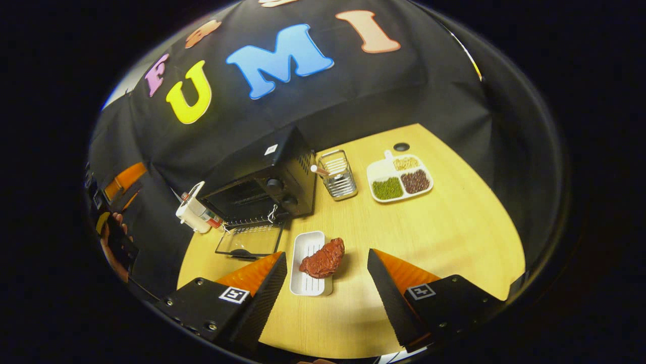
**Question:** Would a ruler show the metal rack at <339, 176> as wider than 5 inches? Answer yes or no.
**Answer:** No.

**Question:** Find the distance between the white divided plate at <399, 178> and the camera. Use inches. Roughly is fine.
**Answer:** Somewhere near 15 inches.

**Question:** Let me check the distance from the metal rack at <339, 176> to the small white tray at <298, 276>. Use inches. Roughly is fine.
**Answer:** 12 inches or so.

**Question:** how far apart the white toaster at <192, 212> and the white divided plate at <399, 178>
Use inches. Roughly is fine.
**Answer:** Approximately 30 inches.

